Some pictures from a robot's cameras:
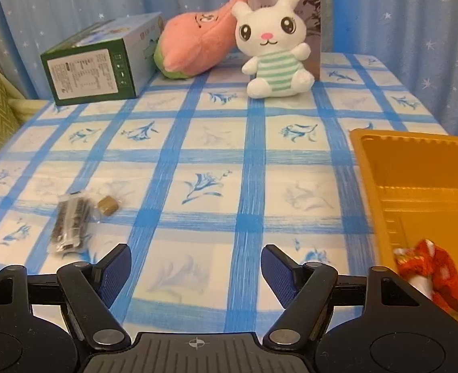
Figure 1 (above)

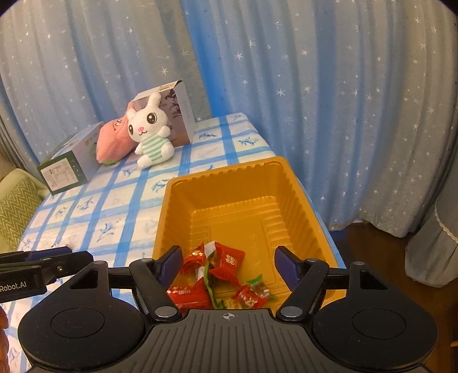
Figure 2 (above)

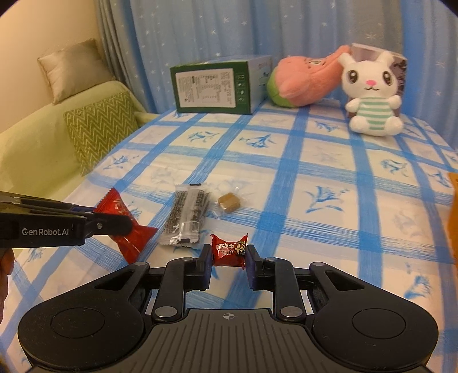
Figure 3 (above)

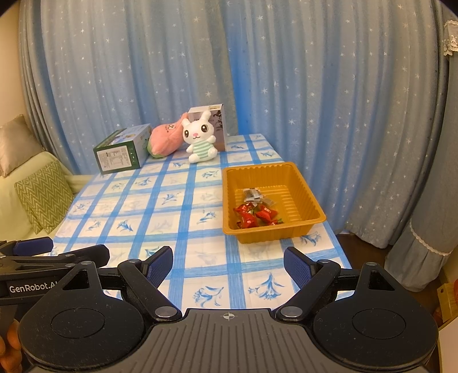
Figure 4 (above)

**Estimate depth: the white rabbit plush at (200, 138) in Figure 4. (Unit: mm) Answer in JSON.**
{"estimate_mm": 776}

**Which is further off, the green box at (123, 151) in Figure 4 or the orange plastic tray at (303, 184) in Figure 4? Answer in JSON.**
{"estimate": "green box"}

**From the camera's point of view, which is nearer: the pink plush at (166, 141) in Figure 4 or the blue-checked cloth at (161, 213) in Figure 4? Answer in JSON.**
{"estimate": "blue-checked cloth"}

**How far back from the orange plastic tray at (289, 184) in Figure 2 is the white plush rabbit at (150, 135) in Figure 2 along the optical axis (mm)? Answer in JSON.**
{"estimate_mm": 201}

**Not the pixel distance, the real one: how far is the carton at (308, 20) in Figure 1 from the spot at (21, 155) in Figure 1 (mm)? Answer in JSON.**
{"estimate_mm": 578}

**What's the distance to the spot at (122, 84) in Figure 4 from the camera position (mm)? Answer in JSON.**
{"estimate_mm": 957}

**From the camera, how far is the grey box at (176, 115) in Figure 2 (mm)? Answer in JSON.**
{"estimate_mm": 566}

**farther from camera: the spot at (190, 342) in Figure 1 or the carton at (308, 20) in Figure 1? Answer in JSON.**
{"estimate": "carton at (308, 20) in Figure 1"}

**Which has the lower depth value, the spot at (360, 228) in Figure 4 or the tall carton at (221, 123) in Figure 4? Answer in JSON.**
{"estimate": "tall carton at (221, 123) in Figure 4"}

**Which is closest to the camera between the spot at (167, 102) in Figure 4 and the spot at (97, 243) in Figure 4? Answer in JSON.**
{"estimate": "spot at (97, 243) in Figure 4"}

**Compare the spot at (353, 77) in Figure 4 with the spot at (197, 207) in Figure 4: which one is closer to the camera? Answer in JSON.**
{"estimate": "spot at (197, 207) in Figure 4"}

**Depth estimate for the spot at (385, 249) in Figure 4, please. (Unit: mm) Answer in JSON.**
{"estimate_mm": 1234}

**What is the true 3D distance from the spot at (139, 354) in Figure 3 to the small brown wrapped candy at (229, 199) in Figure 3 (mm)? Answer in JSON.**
{"estimate_mm": 218}

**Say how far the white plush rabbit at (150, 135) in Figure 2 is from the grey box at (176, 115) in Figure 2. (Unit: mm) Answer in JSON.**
{"estimate_mm": 100}

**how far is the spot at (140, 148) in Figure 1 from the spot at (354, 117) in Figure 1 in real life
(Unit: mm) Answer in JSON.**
{"estimate_mm": 344}

